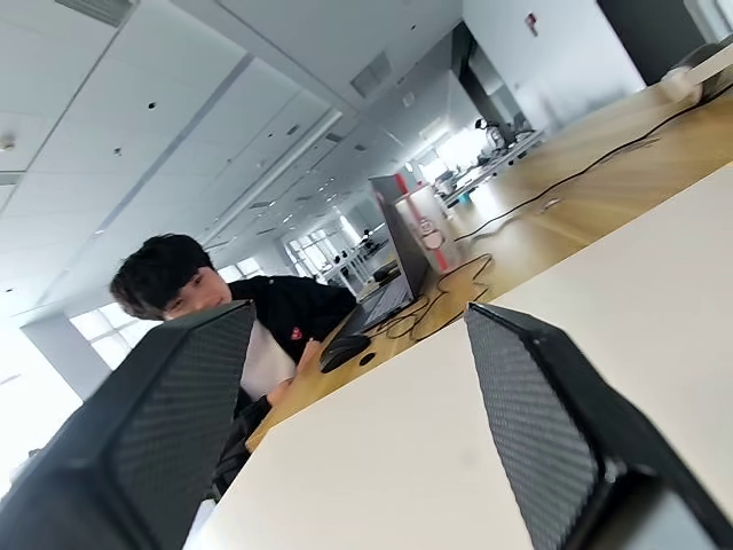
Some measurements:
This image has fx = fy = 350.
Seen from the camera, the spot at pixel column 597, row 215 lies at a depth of 43.9 centimeters.
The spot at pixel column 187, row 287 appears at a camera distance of 81.9 centimeters.
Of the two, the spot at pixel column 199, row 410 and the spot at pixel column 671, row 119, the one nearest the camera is the spot at pixel column 199, row 410.
